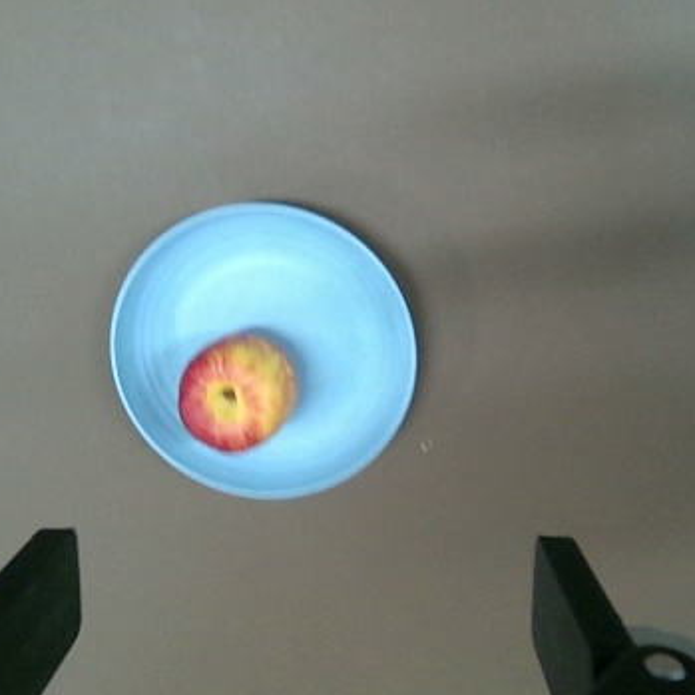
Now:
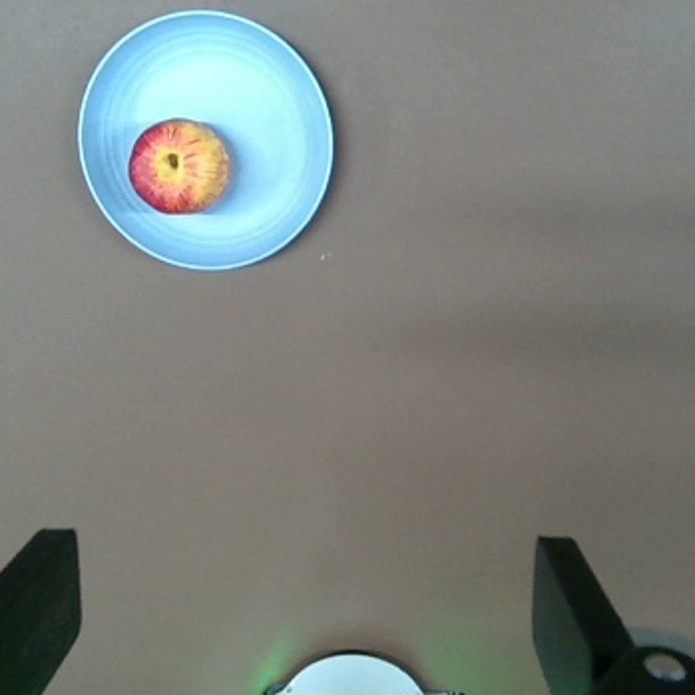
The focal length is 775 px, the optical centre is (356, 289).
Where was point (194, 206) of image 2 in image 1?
[261, 440]
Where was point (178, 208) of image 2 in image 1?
[243, 445]
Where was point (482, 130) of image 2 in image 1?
[589, 267]
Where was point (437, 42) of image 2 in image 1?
[514, 178]
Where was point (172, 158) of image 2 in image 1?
[227, 392]
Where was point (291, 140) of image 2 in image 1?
[362, 325]
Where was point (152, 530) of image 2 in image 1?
out of view
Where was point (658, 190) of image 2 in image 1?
out of view
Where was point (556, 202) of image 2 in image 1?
out of view
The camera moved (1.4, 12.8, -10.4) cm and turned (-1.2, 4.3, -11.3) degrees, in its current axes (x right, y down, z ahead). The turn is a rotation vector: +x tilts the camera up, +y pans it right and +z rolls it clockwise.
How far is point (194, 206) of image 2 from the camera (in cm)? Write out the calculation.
Match in image 1: (261, 440)
Lens distortion: small
Corrected for the turn = (261, 440) rotated by (1.2, -4.3, 11.3) degrees = (176, 398)
Parallax in y = 398 - 206 = 192 px
Pixels from centre = 398 - 289 = 109 px
Depth = (focal length * move down - pixels from centre * move ahead) / parallax = (775 * 12.8 - 109 * (-10.4)) / 192 = (9920 - (-1133.6)) / 192 = 11053.6 / 192 = 57.6 cm
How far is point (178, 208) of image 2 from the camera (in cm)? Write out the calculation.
Match in image 1: (243, 445)
Lens distortion: small
Corrected for the turn = (243, 445) rotated by (1.2, -4.3, 11.3) degrees = (156, 399)
Parallax in y = 399 - 208 = 191 px
Pixels from centre = 399 - 289 = 110 px
Depth = (focal length * move down - pixels from centre * move ahead) / parallax = (775 * 12.8 - 110 * (-10.4)) / 191 = (9920 - (-1144)) / 191 = 11064 / 191 = 57.9 cm
